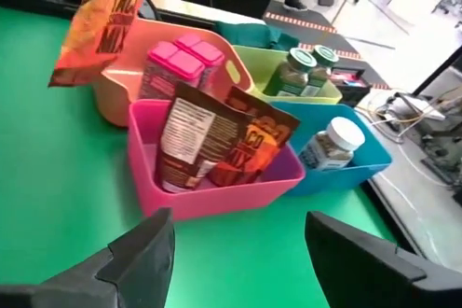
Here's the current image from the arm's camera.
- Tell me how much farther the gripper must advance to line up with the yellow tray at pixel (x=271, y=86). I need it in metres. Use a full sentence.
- The forward offset of the yellow tray at pixel (x=271, y=86) from the gripper's fingertips along the tool axis is 0.411 m.
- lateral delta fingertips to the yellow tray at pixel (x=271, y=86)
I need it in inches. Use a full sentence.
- The left/right displacement of the yellow tray at pixel (x=271, y=86) relative to the tool tip is 3.1 in right.
